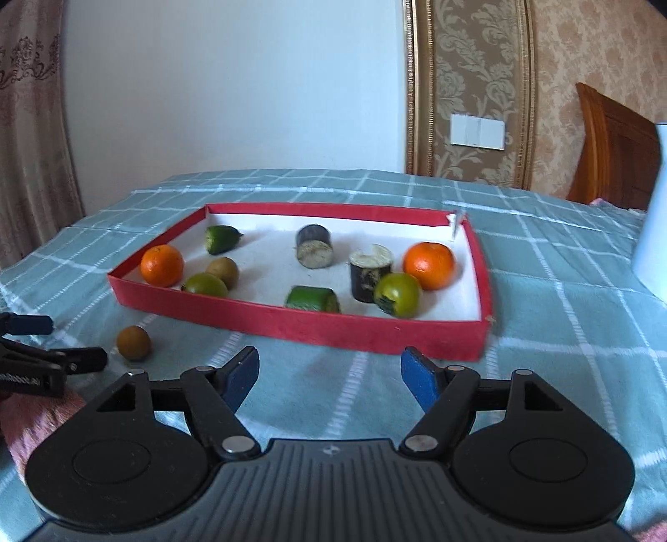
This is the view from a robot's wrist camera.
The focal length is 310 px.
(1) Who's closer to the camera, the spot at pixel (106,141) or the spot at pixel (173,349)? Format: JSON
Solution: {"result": "spot at pixel (173,349)"}
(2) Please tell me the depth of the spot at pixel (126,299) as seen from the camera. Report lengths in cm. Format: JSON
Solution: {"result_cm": 23.8}
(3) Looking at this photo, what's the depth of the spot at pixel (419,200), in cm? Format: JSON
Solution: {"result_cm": 46.7}
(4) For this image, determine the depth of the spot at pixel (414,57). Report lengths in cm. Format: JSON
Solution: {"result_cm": 64.3}
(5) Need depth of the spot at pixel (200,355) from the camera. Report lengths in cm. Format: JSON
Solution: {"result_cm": 20.0}
